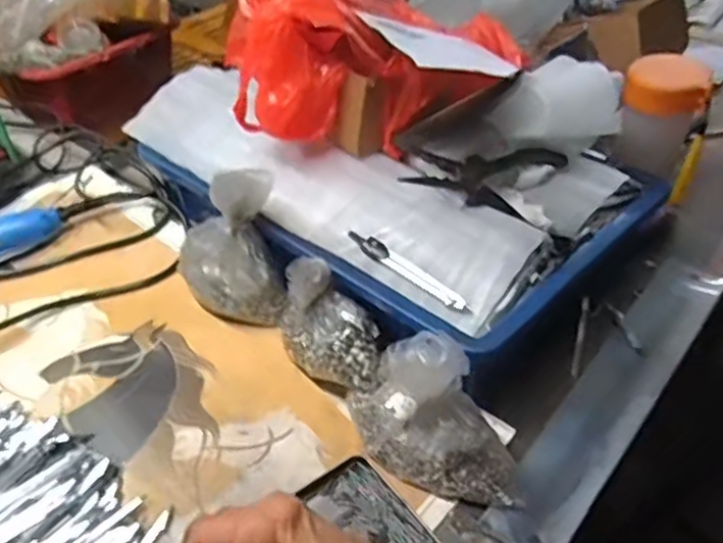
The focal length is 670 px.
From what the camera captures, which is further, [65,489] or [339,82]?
[339,82]

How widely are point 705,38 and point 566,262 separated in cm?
73.5

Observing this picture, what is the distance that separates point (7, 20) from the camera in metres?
0.983

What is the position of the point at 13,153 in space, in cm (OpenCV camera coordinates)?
(-40.0, -13.5, 75.5)

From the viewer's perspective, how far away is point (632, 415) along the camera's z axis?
1.643ft

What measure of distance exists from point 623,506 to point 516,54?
107.3cm

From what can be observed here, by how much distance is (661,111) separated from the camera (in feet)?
2.103

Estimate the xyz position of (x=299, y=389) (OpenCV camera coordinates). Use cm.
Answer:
(-4.9, 9.2, 52.3)

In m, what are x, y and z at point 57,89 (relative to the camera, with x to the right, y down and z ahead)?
(-0.459, -0.275, 0.994)

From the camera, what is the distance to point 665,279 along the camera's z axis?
0.616m

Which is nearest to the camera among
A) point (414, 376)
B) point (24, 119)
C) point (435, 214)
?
point (414, 376)

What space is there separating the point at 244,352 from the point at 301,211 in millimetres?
127

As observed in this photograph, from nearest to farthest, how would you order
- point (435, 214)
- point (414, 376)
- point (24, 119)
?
point (414, 376), point (435, 214), point (24, 119)

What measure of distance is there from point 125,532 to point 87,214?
1.241ft

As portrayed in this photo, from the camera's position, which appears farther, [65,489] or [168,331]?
[168,331]

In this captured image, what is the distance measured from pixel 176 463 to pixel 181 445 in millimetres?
15

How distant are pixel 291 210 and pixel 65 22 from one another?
660mm

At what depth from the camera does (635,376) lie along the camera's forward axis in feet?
1.738

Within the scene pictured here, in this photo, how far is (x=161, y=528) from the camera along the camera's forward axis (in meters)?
0.435

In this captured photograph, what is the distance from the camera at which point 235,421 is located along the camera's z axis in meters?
0.503

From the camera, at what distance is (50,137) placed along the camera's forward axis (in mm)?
836

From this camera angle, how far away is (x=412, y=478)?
456mm
